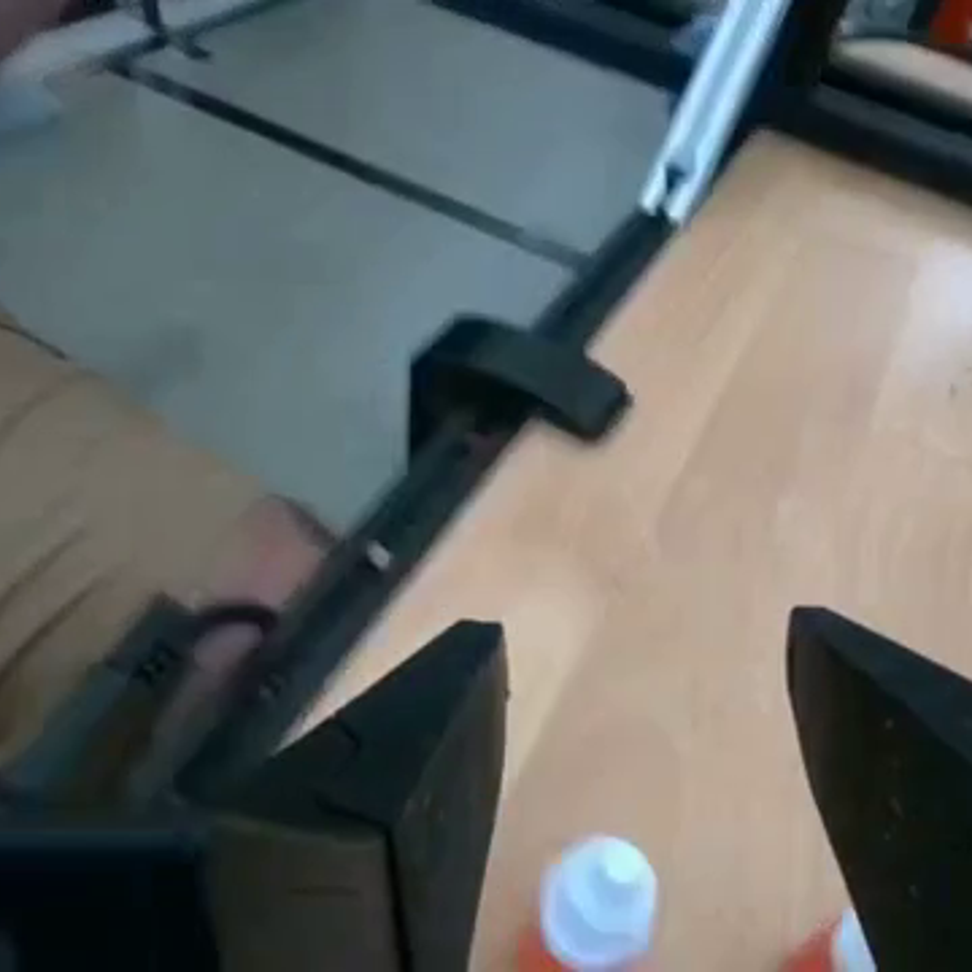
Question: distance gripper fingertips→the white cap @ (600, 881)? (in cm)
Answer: The Euclidean distance from the gripper fingertips to the white cap @ (600, 881) is 4 cm.

